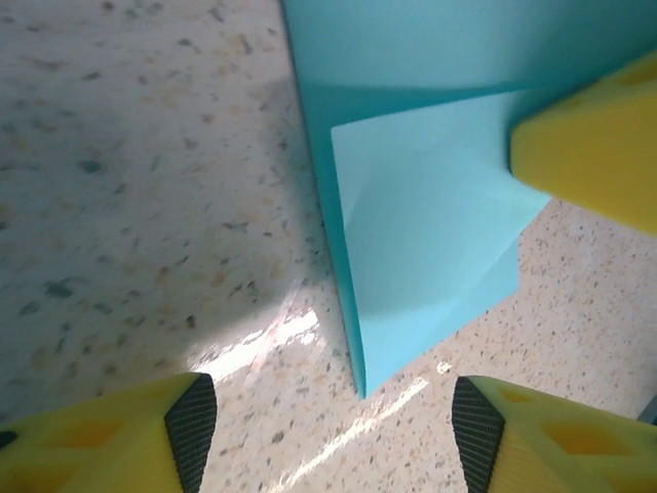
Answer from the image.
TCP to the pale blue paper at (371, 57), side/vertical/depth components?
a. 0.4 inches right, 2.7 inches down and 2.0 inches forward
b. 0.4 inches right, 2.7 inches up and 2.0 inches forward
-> b
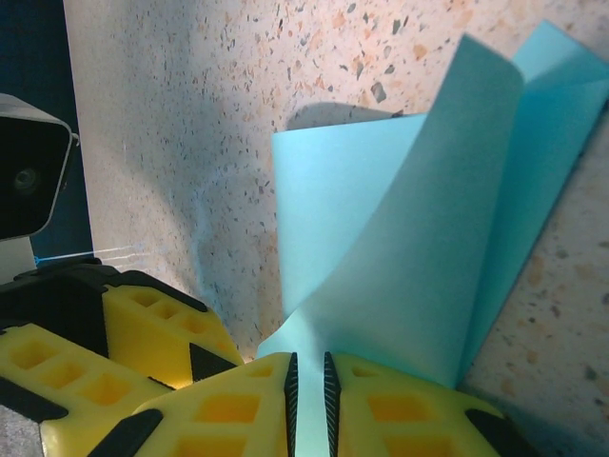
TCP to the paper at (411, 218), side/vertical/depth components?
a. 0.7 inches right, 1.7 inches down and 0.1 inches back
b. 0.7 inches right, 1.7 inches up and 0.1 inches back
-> b
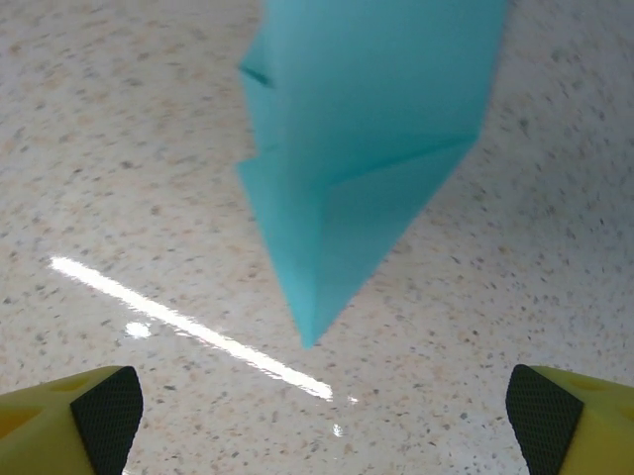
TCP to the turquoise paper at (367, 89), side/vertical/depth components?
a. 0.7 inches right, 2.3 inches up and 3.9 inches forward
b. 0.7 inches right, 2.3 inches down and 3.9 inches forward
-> a
